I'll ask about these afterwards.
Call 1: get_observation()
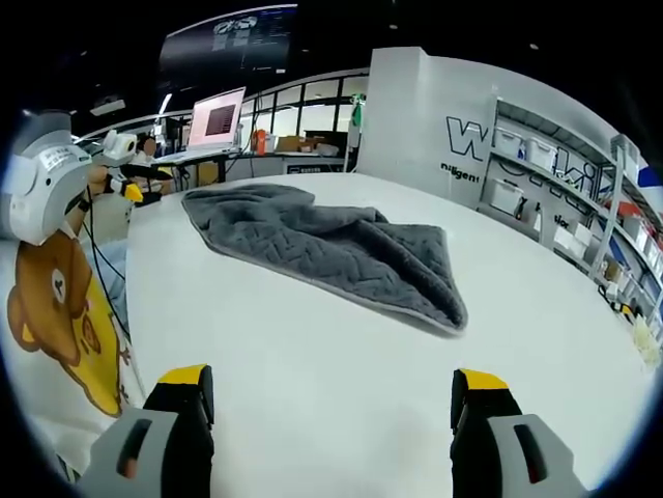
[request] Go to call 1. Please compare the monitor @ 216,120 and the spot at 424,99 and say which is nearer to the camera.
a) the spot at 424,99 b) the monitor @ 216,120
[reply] b) the monitor @ 216,120
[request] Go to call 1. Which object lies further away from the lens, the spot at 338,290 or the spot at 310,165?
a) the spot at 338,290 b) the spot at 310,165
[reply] b) the spot at 310,165
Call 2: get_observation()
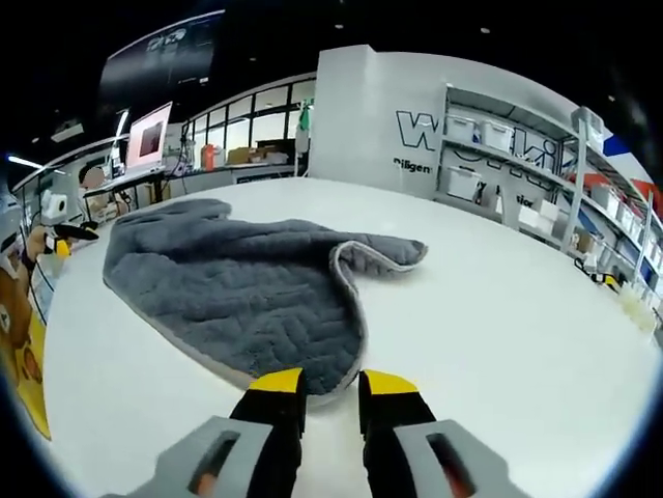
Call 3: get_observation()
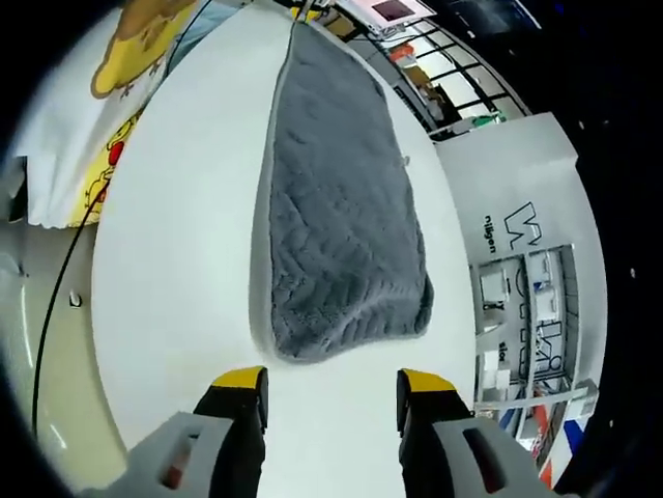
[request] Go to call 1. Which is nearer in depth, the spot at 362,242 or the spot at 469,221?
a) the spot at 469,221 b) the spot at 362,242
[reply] b) the spot at 362,242
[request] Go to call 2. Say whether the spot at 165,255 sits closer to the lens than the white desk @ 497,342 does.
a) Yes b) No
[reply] b) No
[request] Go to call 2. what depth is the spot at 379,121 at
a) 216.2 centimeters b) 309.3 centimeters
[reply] a) 216.2 centimeters
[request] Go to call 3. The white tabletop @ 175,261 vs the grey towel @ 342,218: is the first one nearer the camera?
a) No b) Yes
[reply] b) Yes
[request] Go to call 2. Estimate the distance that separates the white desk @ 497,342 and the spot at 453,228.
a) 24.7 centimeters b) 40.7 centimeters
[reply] b) 40.7 centimeters
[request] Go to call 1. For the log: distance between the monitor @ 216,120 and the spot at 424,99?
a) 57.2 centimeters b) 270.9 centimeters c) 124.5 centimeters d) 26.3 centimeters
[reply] b) 270.9 centimeters
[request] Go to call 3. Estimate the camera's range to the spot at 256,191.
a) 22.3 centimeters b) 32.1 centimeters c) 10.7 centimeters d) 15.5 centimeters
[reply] d) 15.5 centimeters
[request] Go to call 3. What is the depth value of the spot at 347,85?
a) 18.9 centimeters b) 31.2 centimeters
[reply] b) 31.2 centimeters
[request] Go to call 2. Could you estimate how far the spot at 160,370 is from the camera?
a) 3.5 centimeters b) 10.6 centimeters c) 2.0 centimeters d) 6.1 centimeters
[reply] b) 10.6 centimeters
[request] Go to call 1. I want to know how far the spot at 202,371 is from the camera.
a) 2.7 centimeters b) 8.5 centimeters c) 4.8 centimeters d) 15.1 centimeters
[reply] b) 8.5 centimeters
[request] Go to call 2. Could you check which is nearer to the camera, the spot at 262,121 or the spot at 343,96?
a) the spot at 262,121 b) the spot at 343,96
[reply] b) the spot at 343,96
